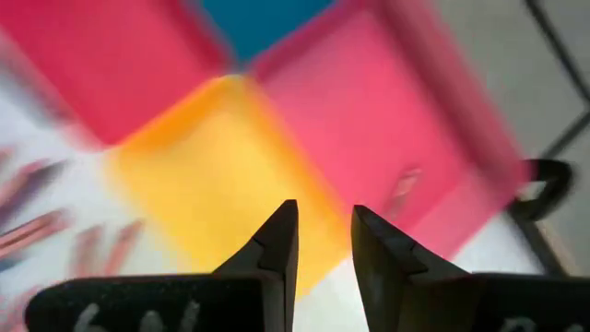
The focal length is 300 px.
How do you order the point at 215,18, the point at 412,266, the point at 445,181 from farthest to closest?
the point at 445,181 → the point at 215,18 → the point at 412,266

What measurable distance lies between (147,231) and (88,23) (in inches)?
8.20

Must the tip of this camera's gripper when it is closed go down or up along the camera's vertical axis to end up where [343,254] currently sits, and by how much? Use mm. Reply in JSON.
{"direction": "down", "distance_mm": 75}

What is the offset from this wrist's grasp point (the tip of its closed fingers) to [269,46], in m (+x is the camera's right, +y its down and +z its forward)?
(-0.038, -0.130, 0.167)

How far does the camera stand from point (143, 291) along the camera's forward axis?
0.04 meters

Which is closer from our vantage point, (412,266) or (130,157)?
(412,266)

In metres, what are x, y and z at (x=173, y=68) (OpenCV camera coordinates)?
(-0.128, -0.101, 0.303)

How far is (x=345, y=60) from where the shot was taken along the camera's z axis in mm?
327

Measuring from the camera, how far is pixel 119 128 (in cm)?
29.0

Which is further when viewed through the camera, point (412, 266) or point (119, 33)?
point (119, 33)

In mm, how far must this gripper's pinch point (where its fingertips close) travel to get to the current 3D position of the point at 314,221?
214

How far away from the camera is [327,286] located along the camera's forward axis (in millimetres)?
319

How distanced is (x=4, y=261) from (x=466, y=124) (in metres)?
0.48

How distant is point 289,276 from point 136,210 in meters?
0.27

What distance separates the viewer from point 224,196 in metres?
0.30

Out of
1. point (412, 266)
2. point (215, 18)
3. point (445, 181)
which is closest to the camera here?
point (412, 266)

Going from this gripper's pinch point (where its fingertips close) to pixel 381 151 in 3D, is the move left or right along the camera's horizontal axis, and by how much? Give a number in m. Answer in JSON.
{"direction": "right", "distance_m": 0.082}

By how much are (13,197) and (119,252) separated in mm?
103

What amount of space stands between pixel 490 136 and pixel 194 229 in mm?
327

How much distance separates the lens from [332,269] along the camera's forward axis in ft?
1.05

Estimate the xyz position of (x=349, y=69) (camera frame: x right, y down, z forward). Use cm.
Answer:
(5.6, -10.7, 32.8)

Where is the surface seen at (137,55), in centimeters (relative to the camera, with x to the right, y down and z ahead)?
(-16.2, -11.2, 29.8)

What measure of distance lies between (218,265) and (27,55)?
10.36 inches

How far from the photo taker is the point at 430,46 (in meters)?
0.32

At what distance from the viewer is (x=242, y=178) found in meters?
0.31

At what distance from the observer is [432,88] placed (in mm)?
345

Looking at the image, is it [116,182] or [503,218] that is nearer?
[116,182]
